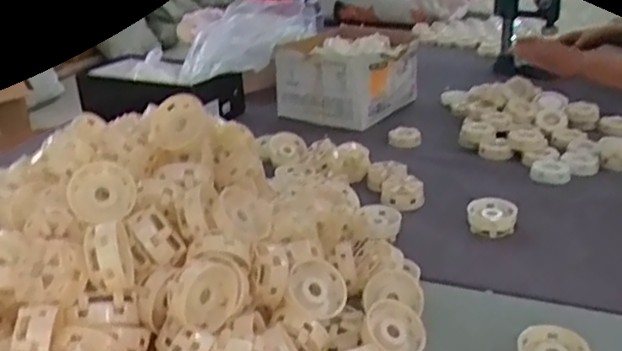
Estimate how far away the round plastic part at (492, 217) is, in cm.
94.9
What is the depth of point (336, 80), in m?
1.323
